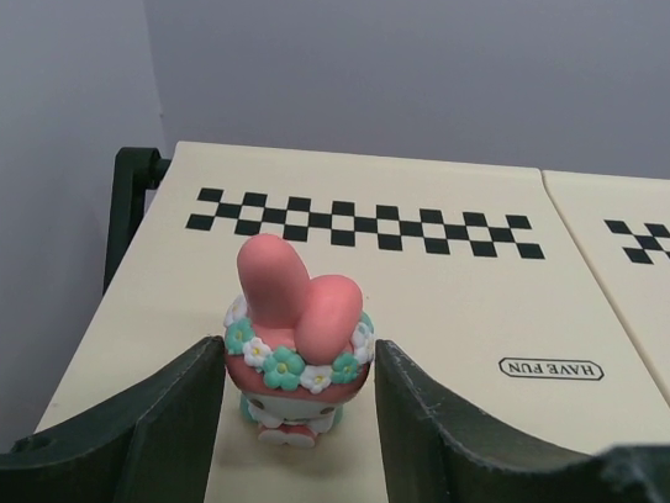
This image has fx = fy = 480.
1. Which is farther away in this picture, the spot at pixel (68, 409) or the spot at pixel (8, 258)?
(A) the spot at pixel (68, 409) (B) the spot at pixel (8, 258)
(B)
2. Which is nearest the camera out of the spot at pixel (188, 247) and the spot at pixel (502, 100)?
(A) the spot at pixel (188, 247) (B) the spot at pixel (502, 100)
(A)
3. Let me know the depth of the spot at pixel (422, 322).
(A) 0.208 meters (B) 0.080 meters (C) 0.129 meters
(A)
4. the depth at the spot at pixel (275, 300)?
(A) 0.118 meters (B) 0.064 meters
(A)
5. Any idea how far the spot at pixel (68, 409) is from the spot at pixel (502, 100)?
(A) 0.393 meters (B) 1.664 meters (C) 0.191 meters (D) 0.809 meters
(A)
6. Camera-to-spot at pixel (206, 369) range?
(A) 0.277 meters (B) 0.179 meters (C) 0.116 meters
(C)
